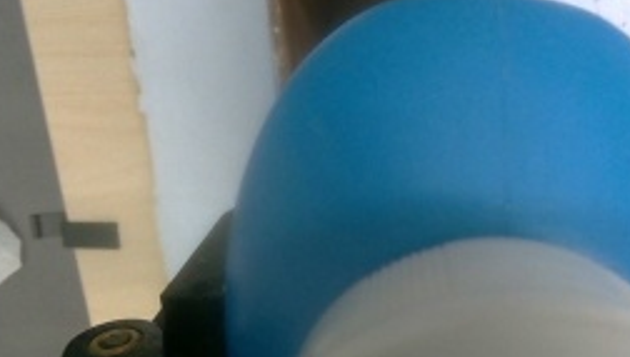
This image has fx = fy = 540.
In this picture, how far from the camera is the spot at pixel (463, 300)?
The spot at pixel (463, 300) sits about 60 mm away.
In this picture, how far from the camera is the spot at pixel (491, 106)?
The spot at pixel (491, 106) sits about 77 mm away.
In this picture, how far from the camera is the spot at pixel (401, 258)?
The spot at pixel (401, 258) sits about 74 mm away.
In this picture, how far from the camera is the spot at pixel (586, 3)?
The spot at pixel (586, 3) sits about 339 mm away.
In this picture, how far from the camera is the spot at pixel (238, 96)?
The spot at pixel (238, 96) sits about 385 mm away.
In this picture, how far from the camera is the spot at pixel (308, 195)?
The spot at pixel (308, 195) sits about 81 mm away.
